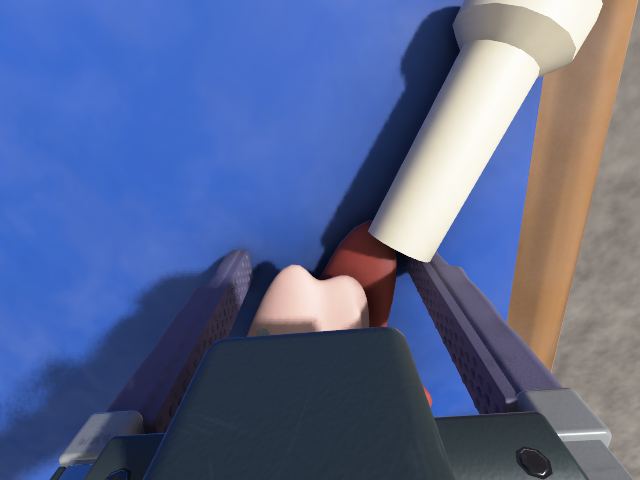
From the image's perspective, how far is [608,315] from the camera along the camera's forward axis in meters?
1.085

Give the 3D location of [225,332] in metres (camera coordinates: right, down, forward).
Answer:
(-0.037, 0.036, 0.124)

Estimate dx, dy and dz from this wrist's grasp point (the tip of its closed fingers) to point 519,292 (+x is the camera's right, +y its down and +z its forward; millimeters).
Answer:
(108, 21, 9)

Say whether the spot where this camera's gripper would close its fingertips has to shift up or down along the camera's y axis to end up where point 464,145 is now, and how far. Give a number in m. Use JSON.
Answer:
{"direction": "up", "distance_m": 0.041}

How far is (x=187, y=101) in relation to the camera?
139mm

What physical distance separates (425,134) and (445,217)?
0.031m

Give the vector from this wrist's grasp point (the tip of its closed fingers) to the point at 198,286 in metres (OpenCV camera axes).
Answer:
(-0.071, 0.017, 0.008)

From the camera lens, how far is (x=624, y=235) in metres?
0.970

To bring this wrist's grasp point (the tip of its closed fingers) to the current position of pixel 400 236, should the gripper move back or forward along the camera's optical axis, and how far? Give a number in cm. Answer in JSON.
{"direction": "back", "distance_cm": 5.1}

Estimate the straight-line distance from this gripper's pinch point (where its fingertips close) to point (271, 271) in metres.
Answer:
0.031

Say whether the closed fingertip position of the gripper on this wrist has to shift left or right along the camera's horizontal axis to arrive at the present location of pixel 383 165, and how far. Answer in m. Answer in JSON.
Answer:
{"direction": "right", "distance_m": 0.026}

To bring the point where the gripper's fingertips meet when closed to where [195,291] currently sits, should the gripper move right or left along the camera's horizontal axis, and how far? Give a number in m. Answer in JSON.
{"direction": "left", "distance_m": 0.054}

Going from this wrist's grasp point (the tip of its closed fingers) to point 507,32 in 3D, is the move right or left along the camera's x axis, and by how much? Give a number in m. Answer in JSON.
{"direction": "right", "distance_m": 0.055}

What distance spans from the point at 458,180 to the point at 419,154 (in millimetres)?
17

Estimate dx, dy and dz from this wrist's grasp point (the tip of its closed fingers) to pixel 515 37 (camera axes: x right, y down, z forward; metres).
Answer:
(0.057, -0.072, -0.070)

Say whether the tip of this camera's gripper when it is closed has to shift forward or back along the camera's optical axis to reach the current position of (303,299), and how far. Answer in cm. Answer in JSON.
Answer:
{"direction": "back", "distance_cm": 3.5}

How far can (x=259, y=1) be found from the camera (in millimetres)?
125

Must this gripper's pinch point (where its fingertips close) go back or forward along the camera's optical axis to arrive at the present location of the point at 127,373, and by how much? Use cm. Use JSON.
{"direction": "forward", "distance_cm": 3.4}

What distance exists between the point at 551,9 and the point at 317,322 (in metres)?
0.129

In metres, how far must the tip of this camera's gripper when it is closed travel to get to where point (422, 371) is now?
0.099
